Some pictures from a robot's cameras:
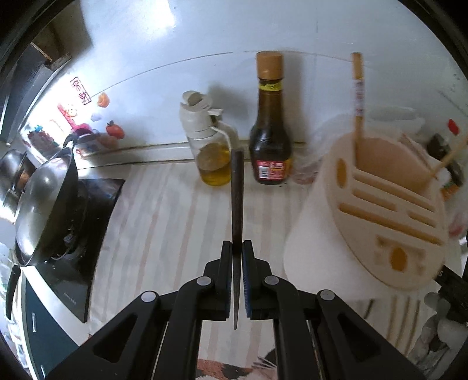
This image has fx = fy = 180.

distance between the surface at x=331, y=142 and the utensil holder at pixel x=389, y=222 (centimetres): 23
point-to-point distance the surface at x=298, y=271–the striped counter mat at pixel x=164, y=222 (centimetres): 27
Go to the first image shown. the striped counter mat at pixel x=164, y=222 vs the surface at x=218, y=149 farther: striped counter mat at pixel x=164, y=222
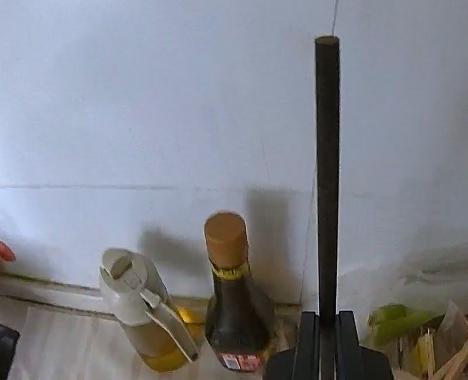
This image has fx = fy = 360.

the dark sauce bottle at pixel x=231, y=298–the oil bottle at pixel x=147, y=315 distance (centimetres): 9
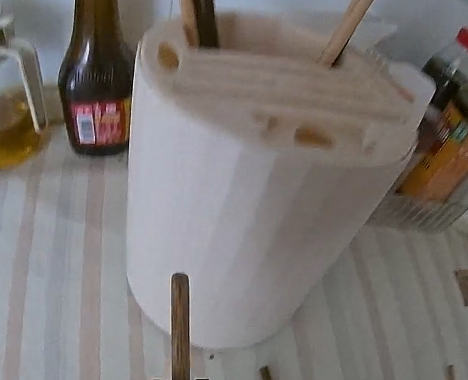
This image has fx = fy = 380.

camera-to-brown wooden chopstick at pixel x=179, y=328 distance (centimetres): 12
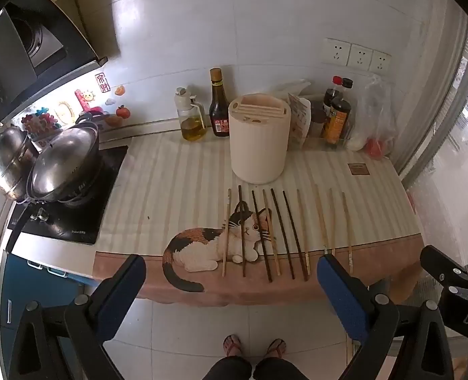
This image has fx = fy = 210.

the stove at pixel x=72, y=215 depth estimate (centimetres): 56
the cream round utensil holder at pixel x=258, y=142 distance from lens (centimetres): 46
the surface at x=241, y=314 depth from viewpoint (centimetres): 107
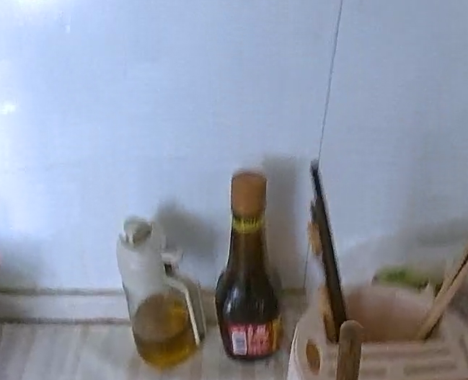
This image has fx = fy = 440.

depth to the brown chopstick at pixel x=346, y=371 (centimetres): 12
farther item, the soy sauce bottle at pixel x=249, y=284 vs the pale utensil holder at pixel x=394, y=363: soy sauce bottle
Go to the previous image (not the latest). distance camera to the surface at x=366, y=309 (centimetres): 6
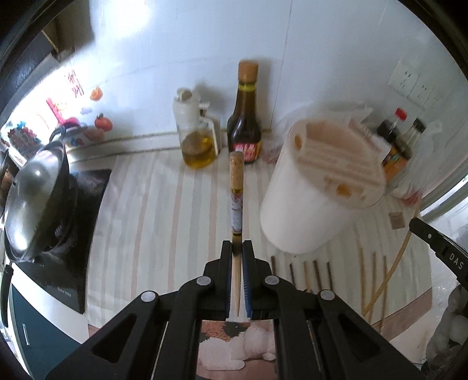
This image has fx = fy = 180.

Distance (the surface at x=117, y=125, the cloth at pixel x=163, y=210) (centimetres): 28
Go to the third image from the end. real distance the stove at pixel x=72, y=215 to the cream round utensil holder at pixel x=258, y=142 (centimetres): 66
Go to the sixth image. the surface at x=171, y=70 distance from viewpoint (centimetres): 27
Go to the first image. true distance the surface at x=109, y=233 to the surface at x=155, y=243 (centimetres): 15
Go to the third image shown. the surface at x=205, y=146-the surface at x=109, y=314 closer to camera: surface at x=205, y=146
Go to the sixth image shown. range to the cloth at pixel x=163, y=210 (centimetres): 38
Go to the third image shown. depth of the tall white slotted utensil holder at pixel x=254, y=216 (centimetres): 16
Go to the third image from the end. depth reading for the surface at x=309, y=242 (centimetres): 48
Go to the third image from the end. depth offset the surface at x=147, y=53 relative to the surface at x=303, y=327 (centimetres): -50
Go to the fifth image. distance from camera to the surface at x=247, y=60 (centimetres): 39
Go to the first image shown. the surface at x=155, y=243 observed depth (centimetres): 33
